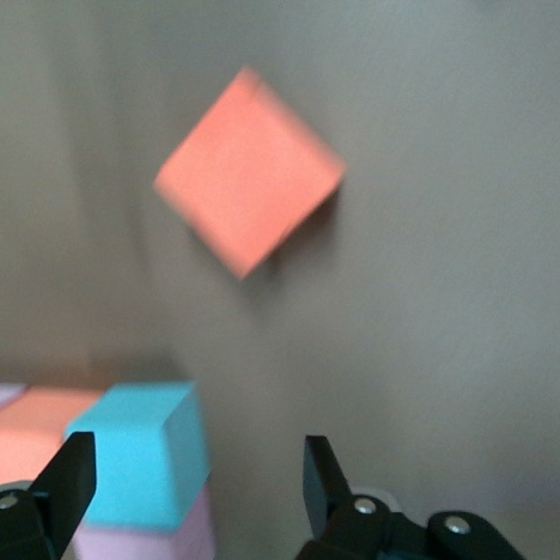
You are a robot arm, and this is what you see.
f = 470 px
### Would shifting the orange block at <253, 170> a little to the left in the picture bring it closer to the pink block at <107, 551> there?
Yes

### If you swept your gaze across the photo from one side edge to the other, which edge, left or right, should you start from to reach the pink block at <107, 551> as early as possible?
Left

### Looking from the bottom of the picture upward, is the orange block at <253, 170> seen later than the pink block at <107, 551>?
Yes

